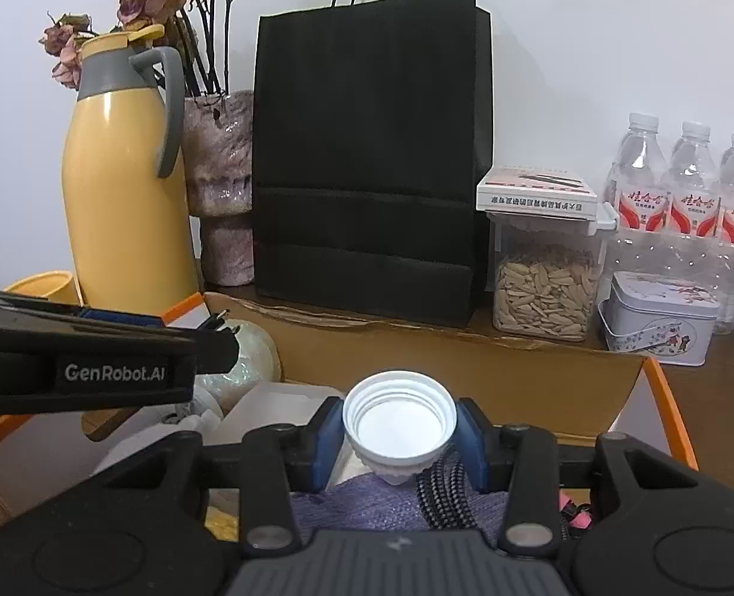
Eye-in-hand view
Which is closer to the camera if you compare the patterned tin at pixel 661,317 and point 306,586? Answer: point 306,586
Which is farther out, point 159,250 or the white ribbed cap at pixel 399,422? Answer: point 159,250
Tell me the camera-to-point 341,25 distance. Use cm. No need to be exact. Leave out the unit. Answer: 39
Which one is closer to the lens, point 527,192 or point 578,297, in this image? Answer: point 527,192
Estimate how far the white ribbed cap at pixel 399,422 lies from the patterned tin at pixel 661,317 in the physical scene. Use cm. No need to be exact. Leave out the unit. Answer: 32
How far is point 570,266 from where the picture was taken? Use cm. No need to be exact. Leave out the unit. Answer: 37
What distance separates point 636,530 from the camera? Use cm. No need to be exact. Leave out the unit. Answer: 5
